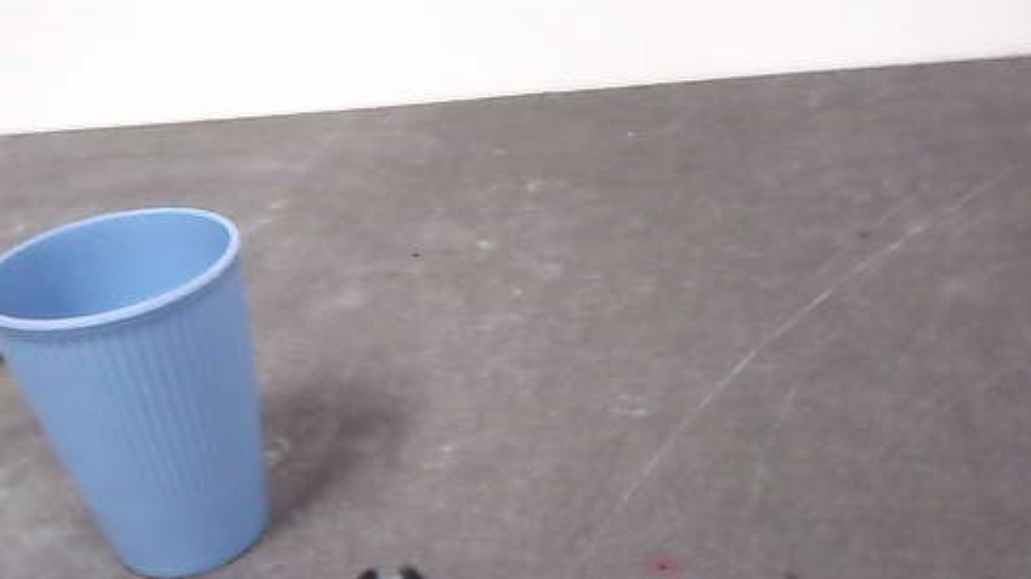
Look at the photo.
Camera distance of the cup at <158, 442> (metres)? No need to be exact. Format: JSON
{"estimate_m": 0.29}
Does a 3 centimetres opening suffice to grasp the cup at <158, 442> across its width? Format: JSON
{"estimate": false}
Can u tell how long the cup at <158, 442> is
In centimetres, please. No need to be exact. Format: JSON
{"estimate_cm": 12}
